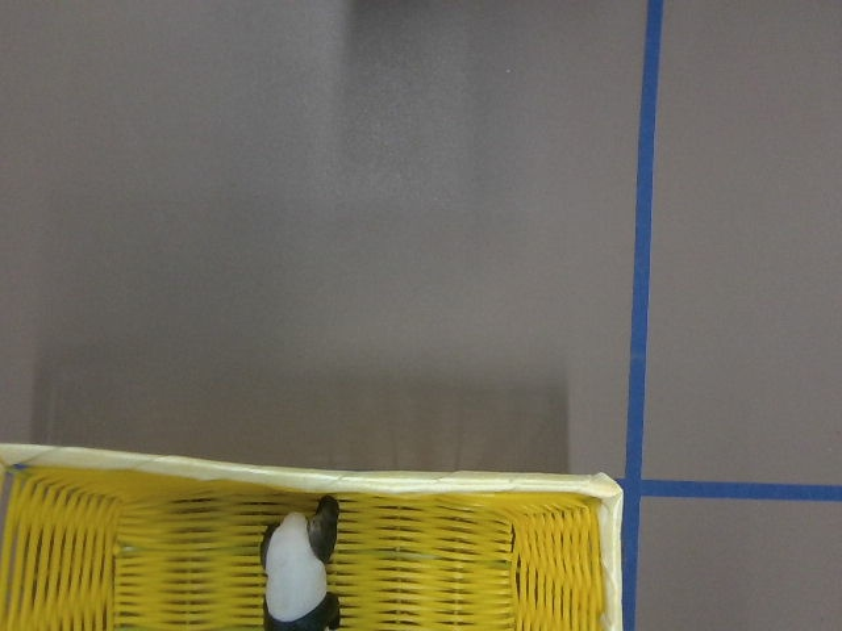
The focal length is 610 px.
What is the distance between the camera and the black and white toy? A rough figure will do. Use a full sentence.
In this image, the depth of the black and white toy is roughly 30 cm.
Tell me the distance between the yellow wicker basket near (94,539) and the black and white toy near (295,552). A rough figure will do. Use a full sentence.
Going straight from the yellow wicker basket near (94,539) to the black and white toy near (295,552) covers 11 cm.
